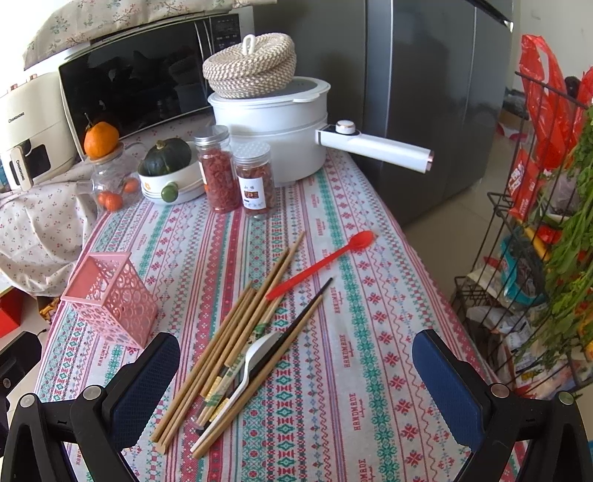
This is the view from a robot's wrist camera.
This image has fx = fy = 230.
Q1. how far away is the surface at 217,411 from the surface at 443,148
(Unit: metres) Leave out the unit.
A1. 0.917

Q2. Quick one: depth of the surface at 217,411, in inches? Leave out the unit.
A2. 9.1

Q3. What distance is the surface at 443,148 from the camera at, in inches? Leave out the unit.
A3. 30.0

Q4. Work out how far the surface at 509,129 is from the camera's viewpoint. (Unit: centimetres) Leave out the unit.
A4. 180.4

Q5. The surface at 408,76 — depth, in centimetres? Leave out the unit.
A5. 49.2

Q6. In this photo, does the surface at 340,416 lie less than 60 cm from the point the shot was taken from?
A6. yes

